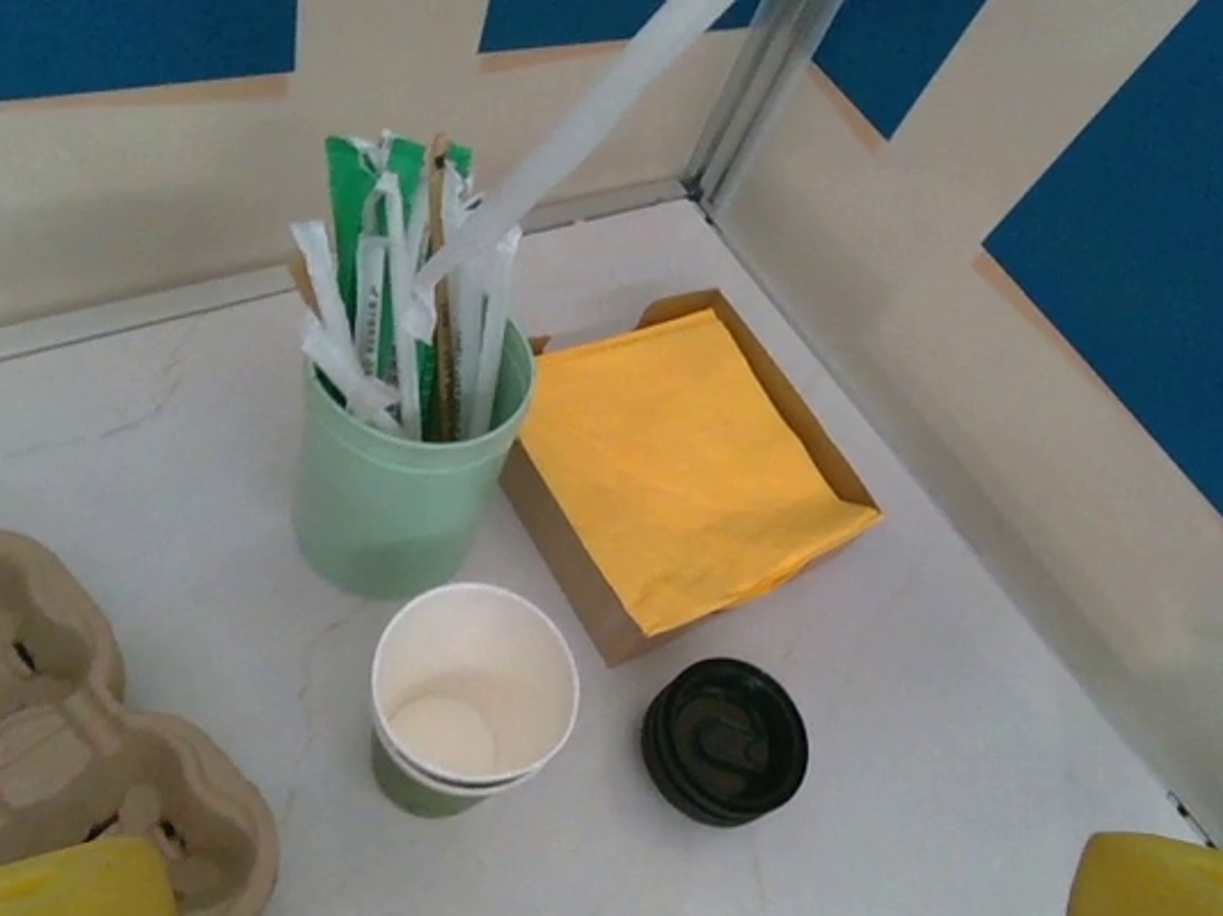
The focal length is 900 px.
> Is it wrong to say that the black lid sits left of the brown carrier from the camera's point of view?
yes
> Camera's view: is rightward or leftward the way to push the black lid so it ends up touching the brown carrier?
leftward
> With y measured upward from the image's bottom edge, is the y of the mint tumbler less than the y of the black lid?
no
